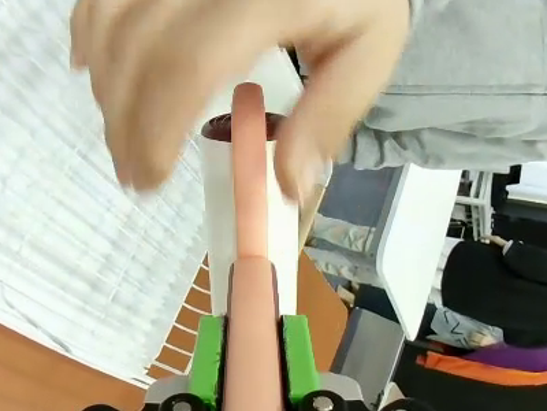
Quick one: depth of the surface at (159,350)? [centimeters] Just the number.
55.4
Find the distance between the surface at (149,202) and the camera. [centimeters] Just the number.
51.7
In this picture, how far from the camera is the surface at (84,156)? [centimeters] Just the number.
43.6
Who's farther from the camera here, the surface at (442,63) or the surface at (17,76)?
surface at (442,63)
Is the surface at (3,407) nearer the camera than the surface at (107,189), or is it the reverse?
surface at (3,407)
Length of the straight line joining the surface at (3,407) and the surface at (159,350)? [centimeters] Just the number.
20.8
For the log: distance between the surface at (107,189) and the surface at (17,76)? [centimeters] Just the number.
14.6
